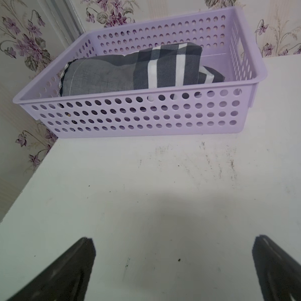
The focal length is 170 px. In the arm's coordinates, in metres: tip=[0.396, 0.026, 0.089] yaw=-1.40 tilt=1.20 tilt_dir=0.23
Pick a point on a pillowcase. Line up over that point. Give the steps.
Pillowcase: at (134, 70)
Where the gripper would land: (189, 268)
Gap right in the image: about -0.065 m
Gap up in the image: about 0.236 m
Image right, in the arm's axes = (cos(yaw), sin(yaw)) = (cos(-1.40), sin(-1.40)) = (0.170, -0.985)
Image up, in the arm's axes = (-sin(yaw), cos(yaw)) = (0.985, 0.170)
Move = gap right * image right + gap up * image up = -0.065 * (0.170, -0.985) + 0.236 * (0.985, 0.170) = (0.221, 0.104) m
Target = tip + move = (0.396, 0.026) + (0.221, 0.104) = (0.617, 0.130) m
Length of the move = sqrt(0.221^2 + 0.104^2) = 0.244 m
Lined up to begin with (within 0.02 m)? 0.244 >= 0.02, so no
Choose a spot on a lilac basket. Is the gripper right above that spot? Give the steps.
Lilac basket: at (139, 117)
Where the gripper would land: (189, 268)
Gap right in the image: about -0.055 m
Gap up in the image: about 0.162 m
Image right, in the arm's axes = (cos(yaw), sin(yaw)) = (cos(-1.40), sin(-1.40)) = (0.170, -0.985)
Image up, in the arm's axes = (-sin(yaw), cos(yaw)) = (0.985, 0.170)
Move = gap right * image right + gap up * image up = -0.055 * (0.170, -0.985) + 0.162 * (0.985, 0.170) = (0.150, 0.082) m
Target = tip + move = (0.396, 0.026) + (0.150, 0.082) = (0.546, 0.108) m
Length of the move = sqrt(0.150^2 + 0.082^2) = 0.171 m
Lined up (within 0.02 m)? 0.171 >= 0.02, so no
